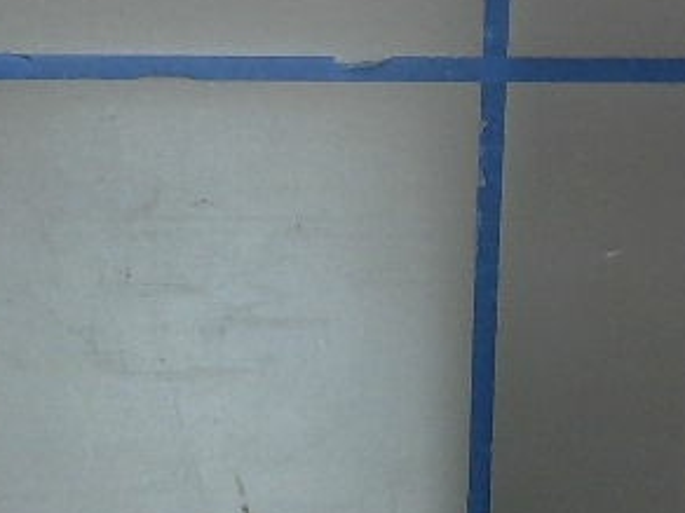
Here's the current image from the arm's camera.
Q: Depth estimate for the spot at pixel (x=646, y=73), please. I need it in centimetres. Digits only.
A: 43.5
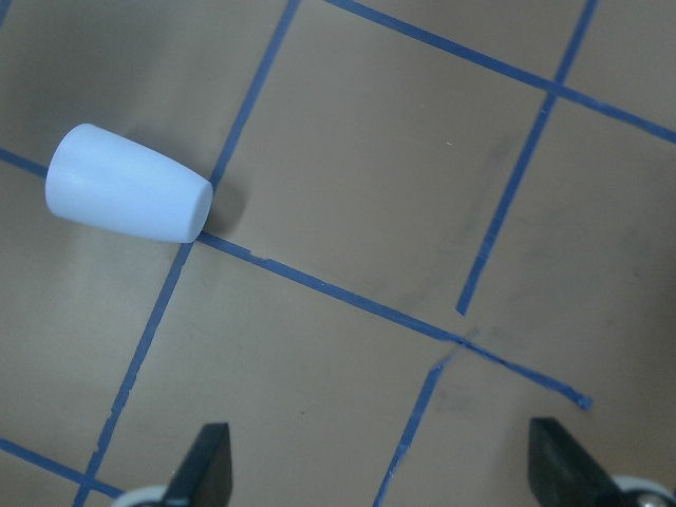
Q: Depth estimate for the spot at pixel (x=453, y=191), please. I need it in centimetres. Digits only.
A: 42.5
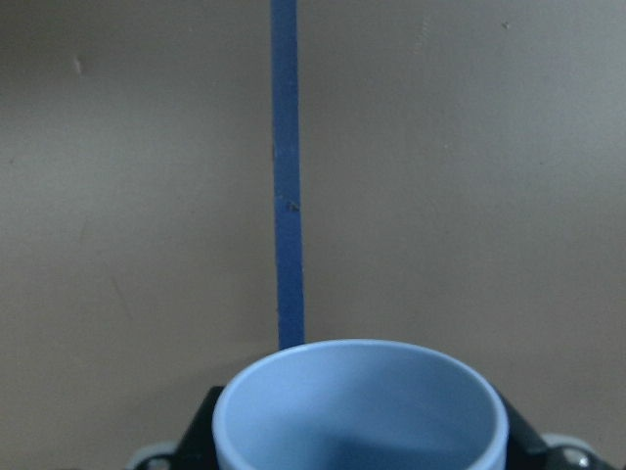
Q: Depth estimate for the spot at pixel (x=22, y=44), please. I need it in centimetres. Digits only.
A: 15.8
